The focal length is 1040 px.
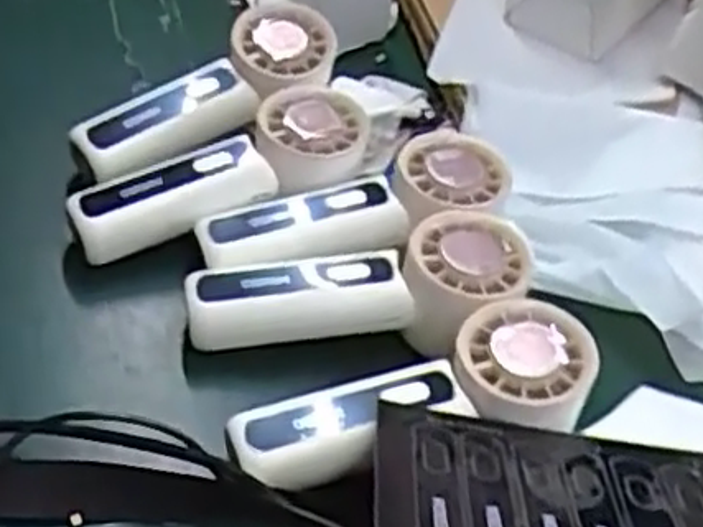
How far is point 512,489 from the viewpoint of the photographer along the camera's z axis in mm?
392

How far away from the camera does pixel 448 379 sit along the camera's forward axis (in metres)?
0.444

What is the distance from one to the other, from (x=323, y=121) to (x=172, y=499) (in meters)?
0.214

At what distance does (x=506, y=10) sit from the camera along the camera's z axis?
695 millimetres

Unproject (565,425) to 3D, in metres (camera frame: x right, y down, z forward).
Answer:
(0.088, 0.067, 0.441)

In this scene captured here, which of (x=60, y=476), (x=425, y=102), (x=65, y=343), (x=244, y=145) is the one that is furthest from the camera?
(x=425, y=102)

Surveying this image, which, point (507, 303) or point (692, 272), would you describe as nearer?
point (507, 303)

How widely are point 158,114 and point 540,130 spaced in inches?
8.96

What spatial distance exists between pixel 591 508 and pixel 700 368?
0.577 feet

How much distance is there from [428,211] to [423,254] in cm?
2.9

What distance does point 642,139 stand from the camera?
2.063 ft

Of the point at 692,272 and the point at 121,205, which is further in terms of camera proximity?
the point at 692,272

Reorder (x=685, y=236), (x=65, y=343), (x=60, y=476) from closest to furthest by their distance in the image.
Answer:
(x=60, y=476) < (x=65, y=343) < (x=685, y=236)

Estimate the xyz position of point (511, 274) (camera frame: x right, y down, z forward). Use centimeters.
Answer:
(7.3, 0.5, 48.9)

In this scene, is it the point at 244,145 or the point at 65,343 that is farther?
the point at 244,145

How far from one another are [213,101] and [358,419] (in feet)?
0.692

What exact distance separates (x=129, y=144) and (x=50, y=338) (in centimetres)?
11.8

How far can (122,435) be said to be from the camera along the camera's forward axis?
16.13 inches

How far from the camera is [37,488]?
41.1cm

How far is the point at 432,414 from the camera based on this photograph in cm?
43.0

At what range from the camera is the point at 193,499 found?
40.9cm

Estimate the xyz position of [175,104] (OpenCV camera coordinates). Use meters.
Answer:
(-0.093, -0.084, 0.550)

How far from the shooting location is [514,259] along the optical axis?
1.623 feet
